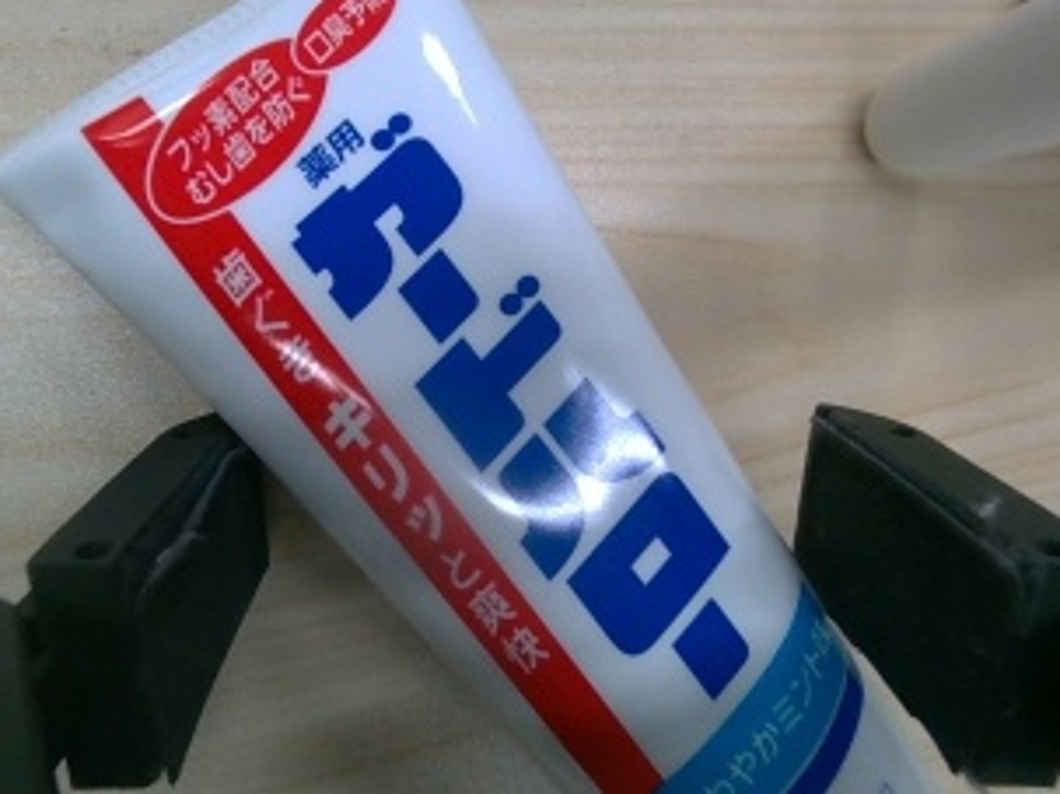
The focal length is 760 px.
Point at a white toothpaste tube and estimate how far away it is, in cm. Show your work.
Location: (295, 187)
Opposite edges: (376, 581), (647, 322)
Apparent size = sqrt((647 - 376)^2 + (581 - 322)^2) = 375 px
Actual size ≈ 4.1 cm
Distance from the camera = focal length * actual size / apparent size = 760 * 4.1 / 375 = 8.3 cm
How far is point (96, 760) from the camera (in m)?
0.06
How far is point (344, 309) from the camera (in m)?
0.08
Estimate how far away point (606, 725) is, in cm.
8.2
